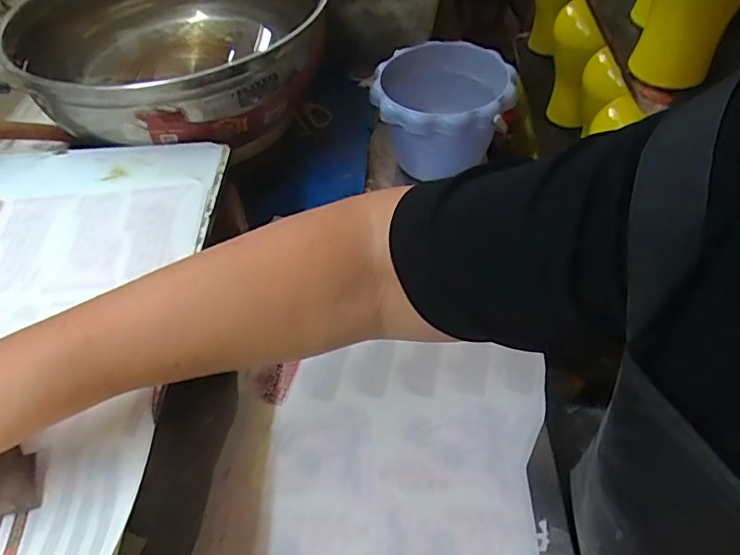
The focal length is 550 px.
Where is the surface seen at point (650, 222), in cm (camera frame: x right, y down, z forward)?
(11.3, -2.2, 21.9)

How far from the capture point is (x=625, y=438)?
247mm

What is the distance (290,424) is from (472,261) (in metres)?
0.26

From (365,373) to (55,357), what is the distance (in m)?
0.27

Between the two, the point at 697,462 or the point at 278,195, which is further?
the point at 278,195

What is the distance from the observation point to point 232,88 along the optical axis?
505 mm

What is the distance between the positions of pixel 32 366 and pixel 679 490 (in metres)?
0.30

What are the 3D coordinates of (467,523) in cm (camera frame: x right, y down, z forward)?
(7.3, 18.5, 41.0)

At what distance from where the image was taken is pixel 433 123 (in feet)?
1.87

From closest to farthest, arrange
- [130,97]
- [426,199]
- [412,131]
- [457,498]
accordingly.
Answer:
[426,199], [457,498], [130,97], [412,131]

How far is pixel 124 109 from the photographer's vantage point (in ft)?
1.63

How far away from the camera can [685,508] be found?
0.23 meters

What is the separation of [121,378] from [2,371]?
56 millimetres

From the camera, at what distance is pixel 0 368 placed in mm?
272

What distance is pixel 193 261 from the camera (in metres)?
0.30

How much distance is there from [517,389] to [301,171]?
38.3 centimetres

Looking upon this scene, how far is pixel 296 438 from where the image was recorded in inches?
18.35

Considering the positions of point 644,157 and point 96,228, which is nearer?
point 644,157

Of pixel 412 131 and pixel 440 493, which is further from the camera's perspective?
pixel 412 131

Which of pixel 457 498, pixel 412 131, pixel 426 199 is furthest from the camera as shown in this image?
pixel 412 131

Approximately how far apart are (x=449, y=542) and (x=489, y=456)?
0.247ft

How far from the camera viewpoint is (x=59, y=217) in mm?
458

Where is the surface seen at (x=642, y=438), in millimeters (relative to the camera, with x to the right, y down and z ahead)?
(118, 70, 237)
